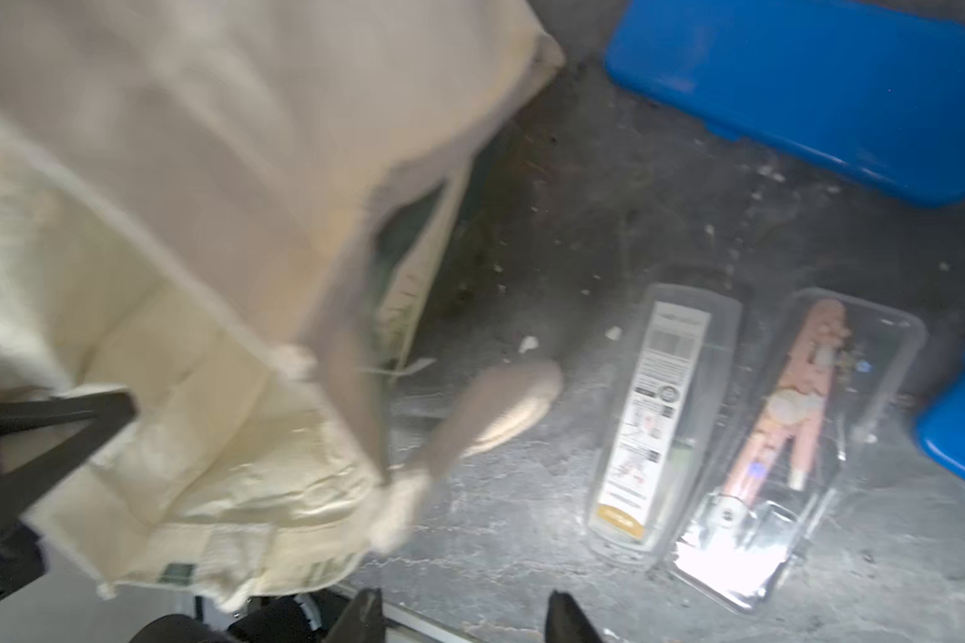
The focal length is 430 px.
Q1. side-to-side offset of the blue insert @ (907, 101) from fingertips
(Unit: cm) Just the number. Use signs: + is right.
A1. +16

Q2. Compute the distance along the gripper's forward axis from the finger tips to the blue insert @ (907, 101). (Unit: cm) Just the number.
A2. 12

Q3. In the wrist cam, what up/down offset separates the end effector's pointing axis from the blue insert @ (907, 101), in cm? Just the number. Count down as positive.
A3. -10

